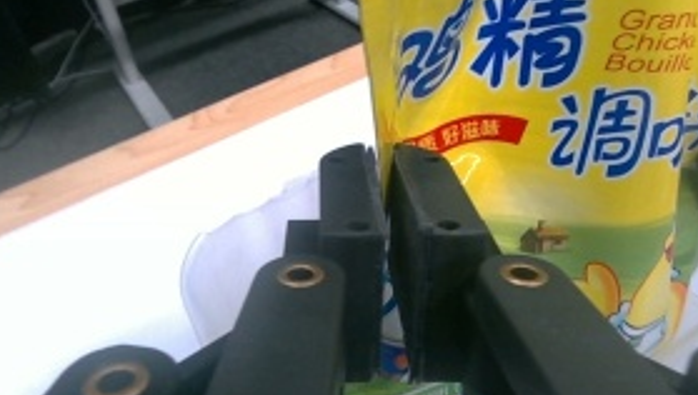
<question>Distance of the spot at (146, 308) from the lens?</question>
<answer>Approx. 25.3 cm</answer>
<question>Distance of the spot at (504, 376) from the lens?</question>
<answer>Approx. 7.0 cm</answer>
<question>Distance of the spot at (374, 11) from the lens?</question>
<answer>Approx. 10.7 cm</answer>
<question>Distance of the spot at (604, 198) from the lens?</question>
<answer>Approx. 12.3 cm</answer>
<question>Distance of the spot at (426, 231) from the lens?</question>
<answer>Approx. 8.1 cm</answer>
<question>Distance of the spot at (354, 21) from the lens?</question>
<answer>Approx. 178.4 cm</answer>
